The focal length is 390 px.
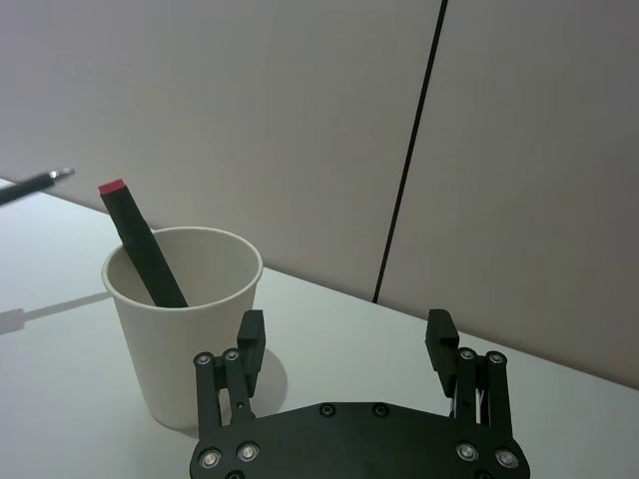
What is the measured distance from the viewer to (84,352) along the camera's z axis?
304 mm

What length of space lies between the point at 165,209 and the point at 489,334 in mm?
379

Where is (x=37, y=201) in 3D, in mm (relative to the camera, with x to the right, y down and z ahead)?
(-366, -50, 500)

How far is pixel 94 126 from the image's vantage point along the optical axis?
0.446m

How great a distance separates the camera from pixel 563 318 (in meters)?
0.343

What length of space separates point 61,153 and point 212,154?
22.6 cm

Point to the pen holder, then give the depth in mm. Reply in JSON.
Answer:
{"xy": [185, 320], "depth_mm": 204}

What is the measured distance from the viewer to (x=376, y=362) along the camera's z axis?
334 mm

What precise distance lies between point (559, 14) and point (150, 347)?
13.00 inches

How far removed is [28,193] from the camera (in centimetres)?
27.5

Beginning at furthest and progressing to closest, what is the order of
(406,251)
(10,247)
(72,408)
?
(10,247) > (406,251) > (72,408)

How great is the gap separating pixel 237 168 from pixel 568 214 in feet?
0.987

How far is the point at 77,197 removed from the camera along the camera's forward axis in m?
0.509

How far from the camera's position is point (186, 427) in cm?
26.1

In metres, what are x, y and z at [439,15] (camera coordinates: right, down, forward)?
(0.086, -0.162, 0.281)

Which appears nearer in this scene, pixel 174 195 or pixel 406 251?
pixel 406 251

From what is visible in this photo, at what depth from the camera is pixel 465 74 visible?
29.1 centimetres

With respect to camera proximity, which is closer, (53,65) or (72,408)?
(72,408)
